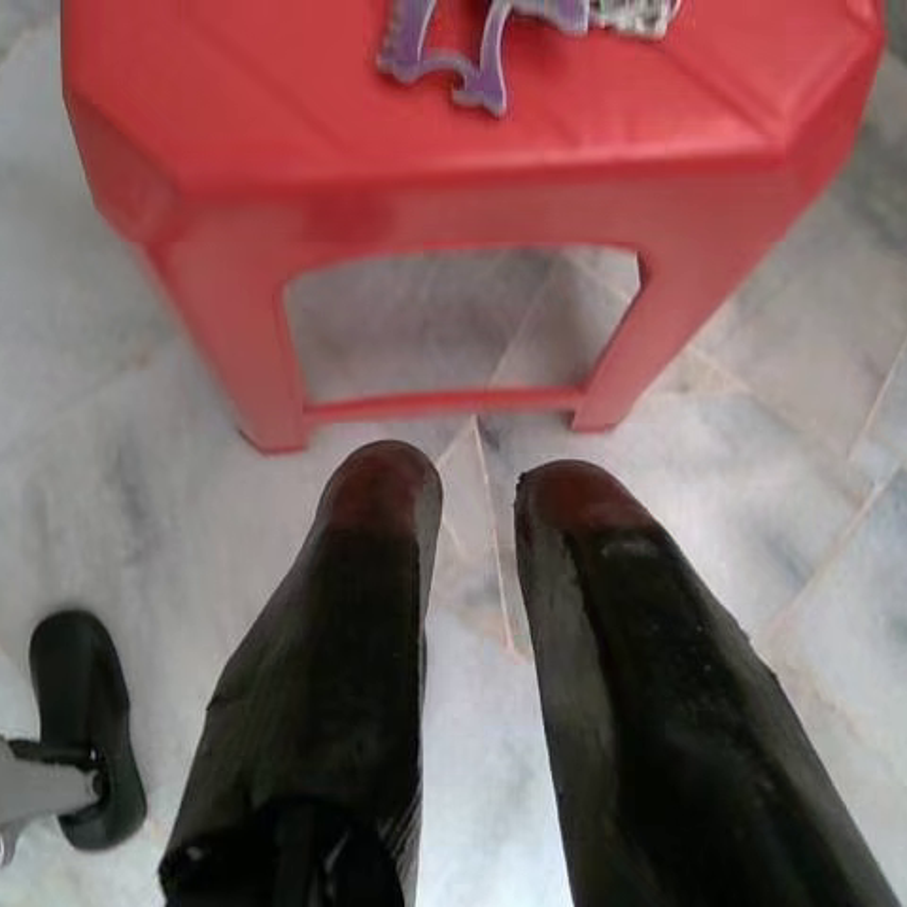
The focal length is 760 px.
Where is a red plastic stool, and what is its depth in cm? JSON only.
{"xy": [254, 152], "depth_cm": 22.0}
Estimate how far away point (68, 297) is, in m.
0.659
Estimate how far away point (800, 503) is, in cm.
66.6
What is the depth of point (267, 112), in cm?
22.1
